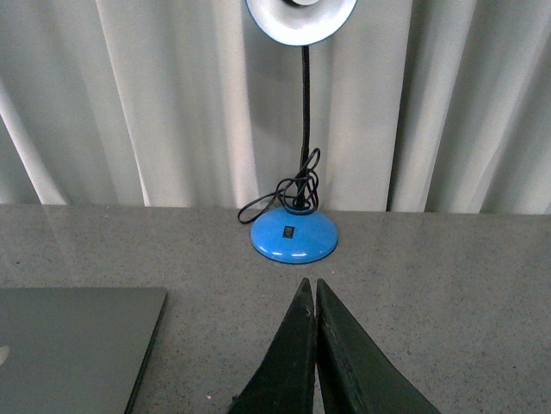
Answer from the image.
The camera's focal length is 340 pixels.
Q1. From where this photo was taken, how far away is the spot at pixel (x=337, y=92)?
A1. I'd say 51.3 cm.

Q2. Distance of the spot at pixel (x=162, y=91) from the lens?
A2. Looks like 51.5 cm.

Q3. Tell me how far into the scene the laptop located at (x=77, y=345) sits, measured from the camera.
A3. 36.5 cm from the camera.

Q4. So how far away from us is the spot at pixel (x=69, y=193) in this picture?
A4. Looks like 64.0 cm.

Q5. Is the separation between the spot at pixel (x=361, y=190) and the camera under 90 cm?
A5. Yes.

